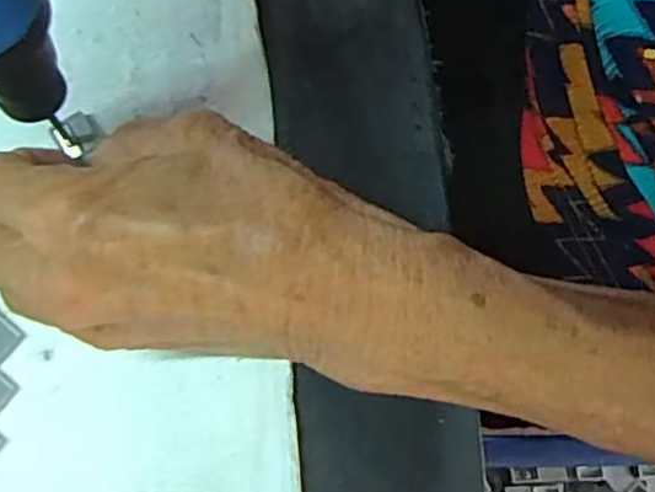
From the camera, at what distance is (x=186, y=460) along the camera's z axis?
0.735ft

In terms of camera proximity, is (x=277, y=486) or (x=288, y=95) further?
(x=288, y=95)

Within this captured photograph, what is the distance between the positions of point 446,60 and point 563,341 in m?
0.237

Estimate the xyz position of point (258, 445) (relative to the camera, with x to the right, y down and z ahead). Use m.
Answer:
(-0.020, 0.059, 0.216)

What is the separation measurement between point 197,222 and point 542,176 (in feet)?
0.655

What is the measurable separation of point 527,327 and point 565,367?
0.050ft

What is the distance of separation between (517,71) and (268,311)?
0.830 feet

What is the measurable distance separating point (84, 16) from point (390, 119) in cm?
11.5

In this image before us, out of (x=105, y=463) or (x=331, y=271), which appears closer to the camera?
(x=331, y=271)

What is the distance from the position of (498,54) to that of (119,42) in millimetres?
207

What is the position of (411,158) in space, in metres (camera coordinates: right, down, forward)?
(0.027, -0.028, 0.228)

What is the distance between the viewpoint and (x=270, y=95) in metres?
0.229

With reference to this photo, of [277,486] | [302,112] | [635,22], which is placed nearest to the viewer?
[277,486]

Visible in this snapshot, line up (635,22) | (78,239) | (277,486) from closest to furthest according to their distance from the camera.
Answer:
1. (78,239)
2. (277,486)
3. (635,22)

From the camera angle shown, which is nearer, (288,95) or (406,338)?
(406,338)

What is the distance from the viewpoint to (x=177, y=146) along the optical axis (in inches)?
7.54

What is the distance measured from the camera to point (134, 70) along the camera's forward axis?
24.8cm

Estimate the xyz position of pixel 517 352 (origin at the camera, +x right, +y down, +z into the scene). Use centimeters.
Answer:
(4.8, 2.7, 18.2)

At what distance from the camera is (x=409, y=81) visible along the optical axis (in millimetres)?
232

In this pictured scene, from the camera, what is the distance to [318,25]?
236 millimetres

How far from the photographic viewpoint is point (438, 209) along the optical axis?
0.223 m

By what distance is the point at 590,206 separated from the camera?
307 millimetres

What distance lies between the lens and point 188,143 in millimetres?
190
